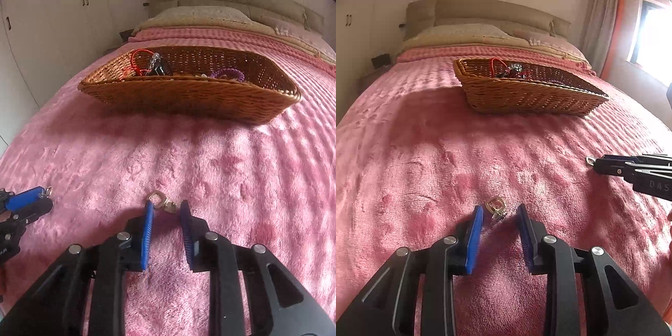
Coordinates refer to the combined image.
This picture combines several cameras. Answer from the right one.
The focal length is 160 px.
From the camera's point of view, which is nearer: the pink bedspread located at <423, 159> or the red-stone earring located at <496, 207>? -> Measured from the camera, the closer of the pink bedspread located at <423, 159> and the red-stone earring located at <496, 207> is the red-stone earring.
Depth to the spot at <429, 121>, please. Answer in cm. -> The distance between the lens and the spot at <429, 121> is 19.4 cm.
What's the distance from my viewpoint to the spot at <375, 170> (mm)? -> Measured from the camera, the spot at <375, 170> is 126 mm away.
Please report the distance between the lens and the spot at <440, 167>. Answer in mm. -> The z-distance from the camera to the spot at <440, 167> is 144 mm.
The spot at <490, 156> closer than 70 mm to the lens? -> nope
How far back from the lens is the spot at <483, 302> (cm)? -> Relative to the camera, the spot at <483, 302> sits at a depth of 7.3 cm.
